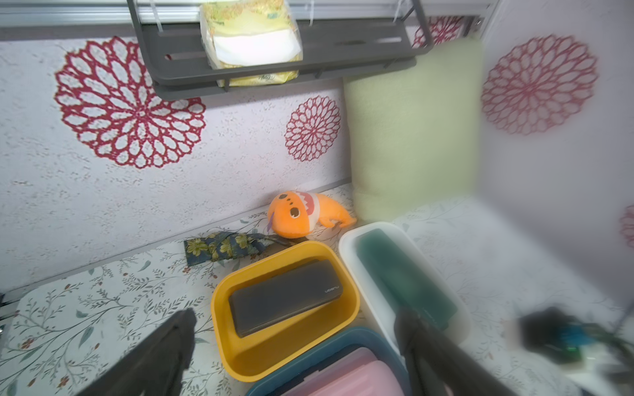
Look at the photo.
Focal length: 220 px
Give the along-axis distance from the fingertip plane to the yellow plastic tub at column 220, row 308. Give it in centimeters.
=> 19.6
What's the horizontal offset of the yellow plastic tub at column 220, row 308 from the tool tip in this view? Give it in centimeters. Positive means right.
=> -14.0
